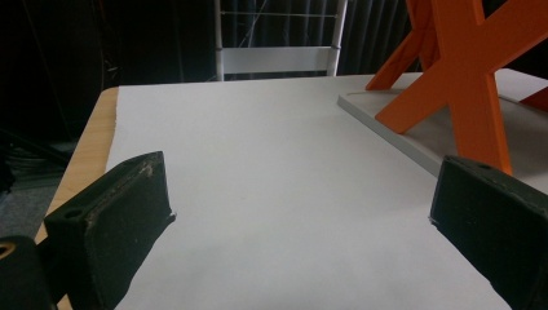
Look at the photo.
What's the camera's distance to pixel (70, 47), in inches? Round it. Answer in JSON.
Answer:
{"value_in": 48}
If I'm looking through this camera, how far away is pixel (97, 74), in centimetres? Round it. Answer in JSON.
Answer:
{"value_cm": 131}
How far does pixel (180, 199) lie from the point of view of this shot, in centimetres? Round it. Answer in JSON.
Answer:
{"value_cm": 19}
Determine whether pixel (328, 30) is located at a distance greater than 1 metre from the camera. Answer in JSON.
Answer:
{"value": true}
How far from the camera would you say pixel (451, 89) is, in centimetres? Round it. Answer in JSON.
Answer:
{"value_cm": 21}
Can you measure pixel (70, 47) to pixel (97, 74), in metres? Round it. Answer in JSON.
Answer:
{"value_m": 0.14}
